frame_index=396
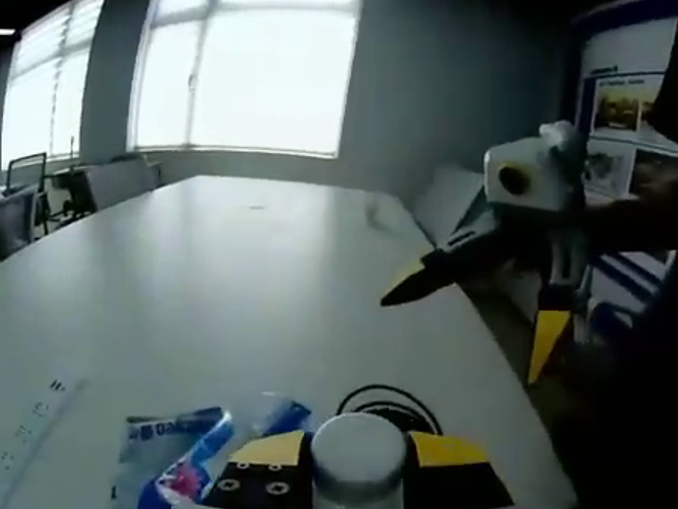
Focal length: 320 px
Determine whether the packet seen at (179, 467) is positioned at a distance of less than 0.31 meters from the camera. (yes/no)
yes
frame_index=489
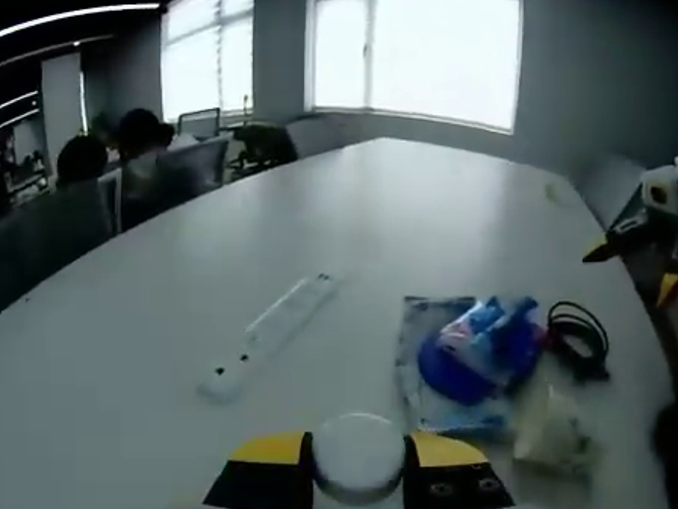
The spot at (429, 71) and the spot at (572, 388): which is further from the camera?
the spot at (429, 71)
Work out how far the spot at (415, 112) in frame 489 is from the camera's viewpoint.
2.218 meters
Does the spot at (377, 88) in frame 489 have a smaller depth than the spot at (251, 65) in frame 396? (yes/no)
no
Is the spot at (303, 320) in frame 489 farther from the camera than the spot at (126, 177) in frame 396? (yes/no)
no
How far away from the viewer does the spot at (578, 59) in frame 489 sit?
1.311 meters
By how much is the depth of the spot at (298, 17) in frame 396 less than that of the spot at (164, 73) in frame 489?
1.518 meters
